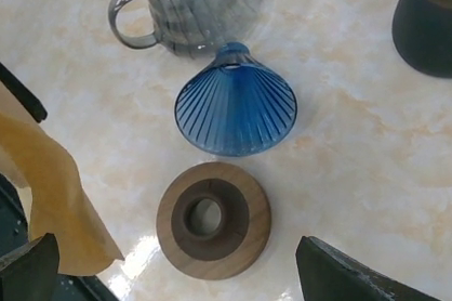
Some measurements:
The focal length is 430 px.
Prompt: Does the round wooden collar at <223, 253> sit on the left-hand side of the gripper in this picture?
Response: no

Prompt: Which way is the blue cone dripper, left or right of the gripper jaws?
Response: right

Prompt: how far ahead along the gripper direction is the brown paper coffee filter
[m]
Response: roughly 0.024 m

Prompt: How much left-right adjustment before the fingers are lined up with the brown paper coffee filter, in m?
Response: 0.052 m to the left

